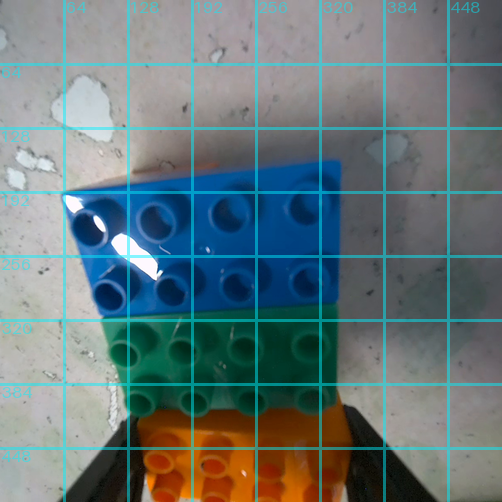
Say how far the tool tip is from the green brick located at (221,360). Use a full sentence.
The green brick located at (221,360) lies roughly 3.2 cm from the fingertips.

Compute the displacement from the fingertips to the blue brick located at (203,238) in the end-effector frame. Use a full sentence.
In gripper coordinates, the offset from the fingertips to the blue brick located at (203,238) is 0.8 cm to the left, 6.2 cm up and 0.1 cm back.

